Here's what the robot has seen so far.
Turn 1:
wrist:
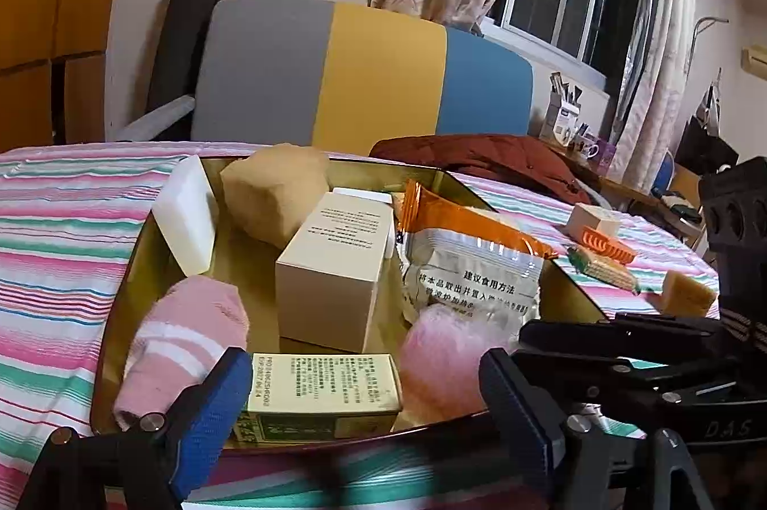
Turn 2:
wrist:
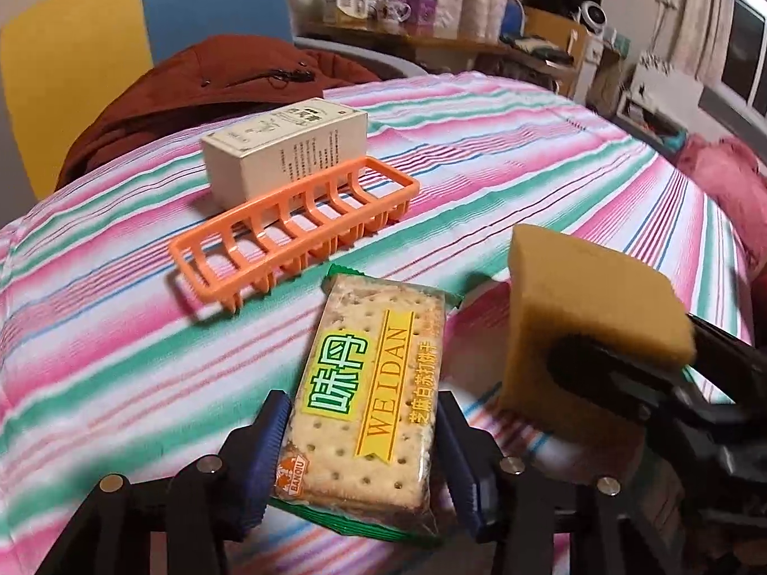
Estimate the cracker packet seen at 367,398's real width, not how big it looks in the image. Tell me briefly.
Roughly 4.6 cm.
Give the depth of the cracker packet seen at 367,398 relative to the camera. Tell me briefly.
I'd estimate 10.9 cm.
